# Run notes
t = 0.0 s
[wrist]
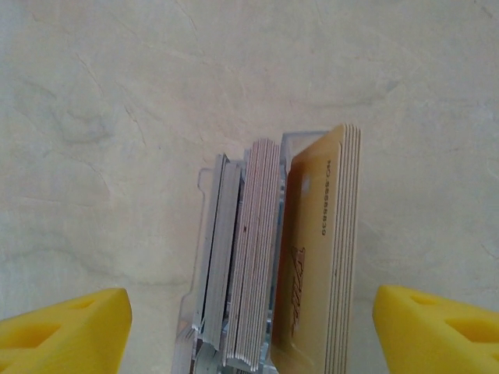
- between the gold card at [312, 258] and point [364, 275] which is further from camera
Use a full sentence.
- Checking the gold card at [312, 258] against point [364, 275], the farther from the camera turns out to be point [364, 275].
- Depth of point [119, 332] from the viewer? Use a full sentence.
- Seen from the camera, point [119, 332] lies at a depth of 0.09 m.
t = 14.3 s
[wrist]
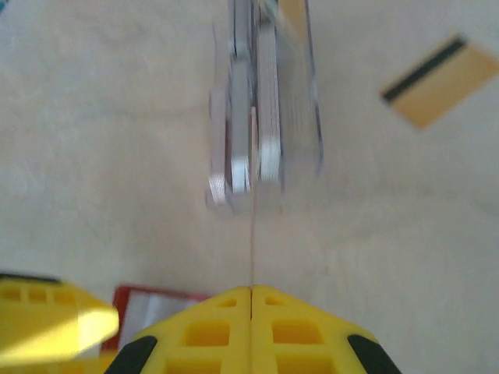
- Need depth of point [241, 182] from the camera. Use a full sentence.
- The image puts point [241, 182] at a depth of 0.22 m.
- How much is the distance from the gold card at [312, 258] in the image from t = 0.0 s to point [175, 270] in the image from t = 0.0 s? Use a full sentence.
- Between the gold card at [312, 258] in the image from t = 0.0 s and point [175, 270] in the image from t = 0.0 s, the distance is 0.16 m.
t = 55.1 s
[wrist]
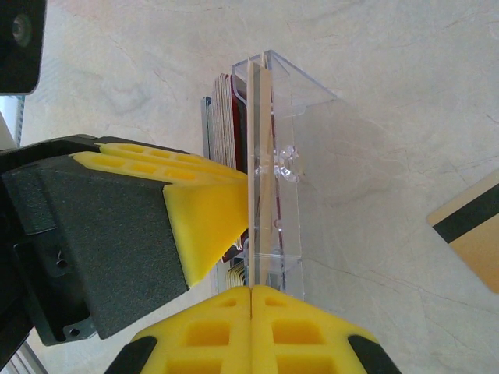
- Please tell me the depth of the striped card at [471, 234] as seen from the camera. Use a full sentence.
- From where the picture was taken, the striped card at [471, 234] is about 0.18 m away.
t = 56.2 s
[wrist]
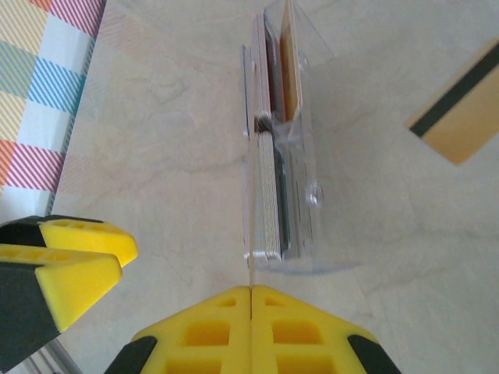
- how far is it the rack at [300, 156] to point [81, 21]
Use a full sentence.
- The actual distance between the rack at [300, 156] and point [81, 21] is close to 0.67 m.
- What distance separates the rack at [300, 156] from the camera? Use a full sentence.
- The distance between the lens and the rack at [300, 156] is 0.21 m.
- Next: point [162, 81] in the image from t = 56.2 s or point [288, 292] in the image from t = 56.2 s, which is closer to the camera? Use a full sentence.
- In the comparison between point [162, 81] in the image from t = 56.2 s and point [288, 292] in the image from t = 56.2 s, the closer to the camera is point [288, 292] in the image from t = 56.2 s.
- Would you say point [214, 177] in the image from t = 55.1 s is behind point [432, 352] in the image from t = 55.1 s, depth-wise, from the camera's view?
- No
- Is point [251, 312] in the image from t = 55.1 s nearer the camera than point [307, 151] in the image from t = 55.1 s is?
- Yes
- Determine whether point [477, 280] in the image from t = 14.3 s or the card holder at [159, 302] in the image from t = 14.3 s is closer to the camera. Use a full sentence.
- Weighing point [477, 280] in the image from t = 14.3 s against the card holder at [159, 302] in the image from t = 14.3 s for camera distance, the nearer is point [477, 280] in the image from t = 14.3 s.
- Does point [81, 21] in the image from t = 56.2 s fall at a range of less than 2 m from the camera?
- Yes
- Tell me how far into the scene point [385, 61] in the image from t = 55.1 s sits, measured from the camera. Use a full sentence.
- From the lens, point [385, 61] in the image from t = 55.1 s is about 0.20 m away.
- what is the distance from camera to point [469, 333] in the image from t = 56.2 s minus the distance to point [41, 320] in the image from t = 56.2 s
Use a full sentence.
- The additional distance from the camera to point [469, 333] in the image from t = 56.2 s, beyond point [41, 320] in the image from t = 56.2 s, is 0.06 m.
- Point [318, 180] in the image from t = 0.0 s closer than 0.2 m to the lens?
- Yes
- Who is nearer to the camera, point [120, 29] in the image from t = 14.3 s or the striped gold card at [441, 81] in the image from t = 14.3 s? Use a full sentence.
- Measured from the camera, the closer of point [120, 29] in the image from t = 14.3 s and the striped gold card at [441, 81] in the image from t = 14.3 s is the striped gold card at [441, 81] in the image from t = 14.3 s.
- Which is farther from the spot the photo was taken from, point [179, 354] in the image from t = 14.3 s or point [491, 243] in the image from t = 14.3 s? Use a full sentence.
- Of point [179, 354] in the image from t = 14.3 s and point [491, 243] in the image from t = 14.3 s, the one sitting further away is point [491, 243] in the image from t = 14.3 s.
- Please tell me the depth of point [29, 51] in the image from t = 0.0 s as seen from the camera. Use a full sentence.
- The range from the camera to point [29, 51] in the image from t = 0.0 s is 0.36 m.
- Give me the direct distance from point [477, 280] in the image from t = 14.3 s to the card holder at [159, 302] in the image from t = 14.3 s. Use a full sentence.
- The distance of point [477, 280] in the image from t = 14.3 s from the card holder at [159, 302] in the image from t = 14.3 s is about 0.24 m.
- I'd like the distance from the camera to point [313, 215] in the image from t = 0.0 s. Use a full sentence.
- The distance from the camera to point [313, 215] in the image from t = 0.0 s is 0.11 m.
